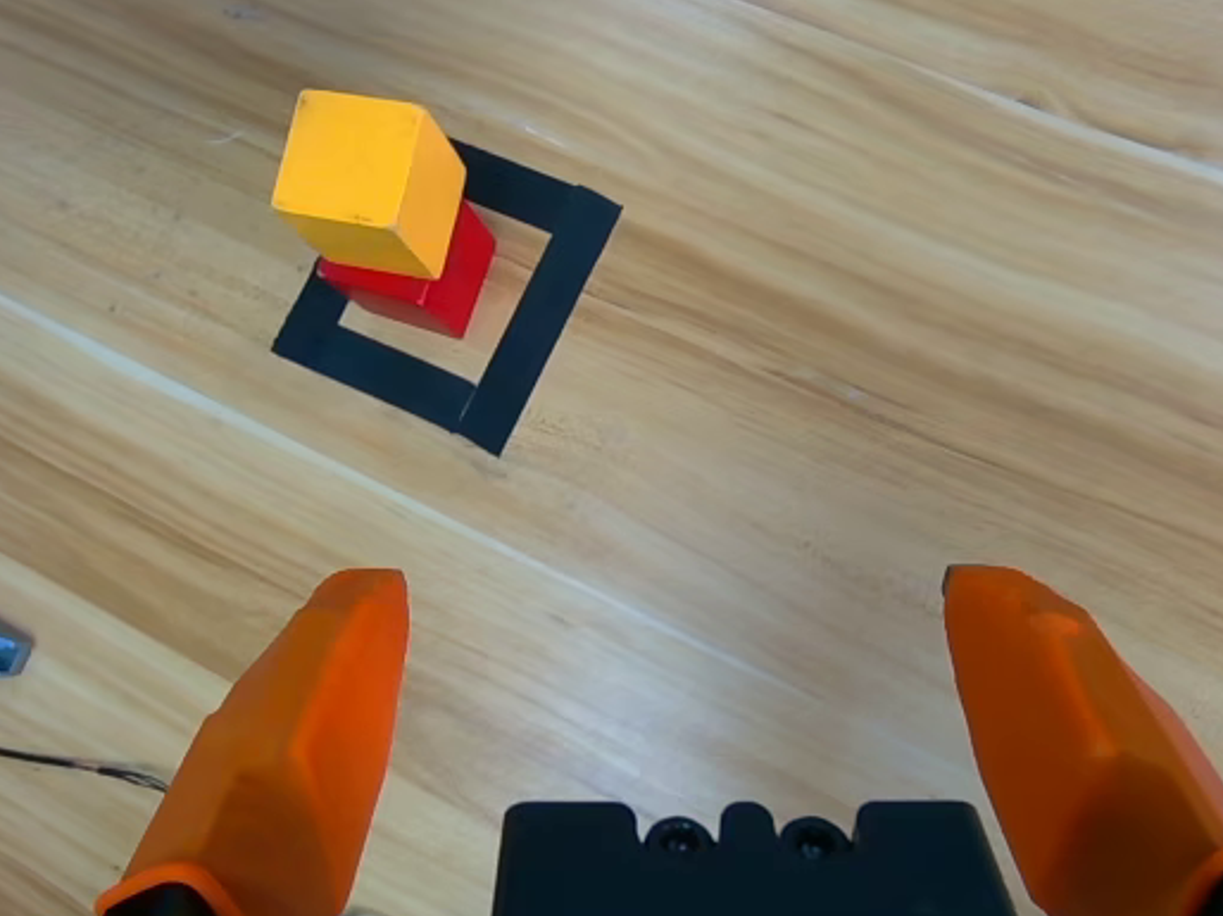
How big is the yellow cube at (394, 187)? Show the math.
Real size ≈ 5.3 cm
Opposite edges: (282, 160), (459, 204)
Size in the image = √((459 - 282)² + (204 - 160)²) = 182 px
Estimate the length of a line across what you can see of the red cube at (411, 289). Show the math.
Real size ≈ 4.9 cm
Opposite edges: (366, 309), (493, 255)
Size in the image = √((493 - 366)² + (309 - 255)²) = 138 px
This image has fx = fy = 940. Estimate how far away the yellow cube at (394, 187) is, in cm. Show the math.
Distance = focal length · real size / size in the image = 940 · 5.3 / 182 = 27.4 cm
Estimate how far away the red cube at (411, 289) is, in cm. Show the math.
Distance = focal length · real size / size in the image = 940 · 4.9 / 138 = 33.4 cm
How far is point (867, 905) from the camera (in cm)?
7.4
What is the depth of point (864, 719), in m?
0.314
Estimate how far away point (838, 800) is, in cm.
31.3
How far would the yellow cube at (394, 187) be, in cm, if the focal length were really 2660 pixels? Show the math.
Distance = focal length · real size / size in the image = 2660 · 5.3 / 182 = 77.5 cm
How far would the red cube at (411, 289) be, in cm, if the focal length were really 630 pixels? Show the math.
Distance = focal length · real size / size in the image = 630 · 4.9 / 138 = 22.4 cm
